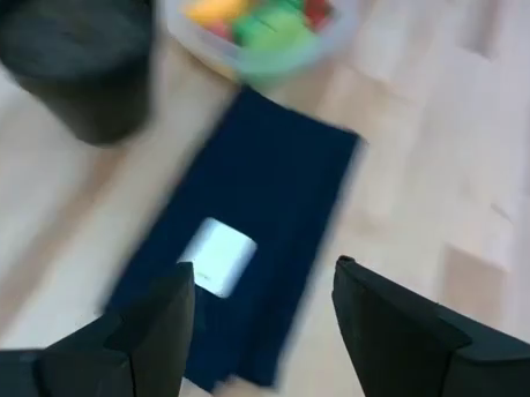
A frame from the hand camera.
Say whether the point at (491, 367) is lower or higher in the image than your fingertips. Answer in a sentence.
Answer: In the image, the point at (491, 367) appears lower than the fingertips.
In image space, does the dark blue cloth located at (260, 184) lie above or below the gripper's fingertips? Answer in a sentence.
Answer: In the picture, the dark blue cloth located at (260, 184) is above the gripper's fingertips.
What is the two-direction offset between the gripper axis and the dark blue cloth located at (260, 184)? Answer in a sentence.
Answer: Aligning the claw with the dark blue cloth located at (260, 184) in the gripper frame takes 1.6 centimeters to the right and 2.6 centimeters down.
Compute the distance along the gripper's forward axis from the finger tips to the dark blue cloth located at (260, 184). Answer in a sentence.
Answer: Ignoring sideways offset, the dark blue cloth located at (260, 184) is ahead of the fingertips along the tool axis by 19.4 centimeters.
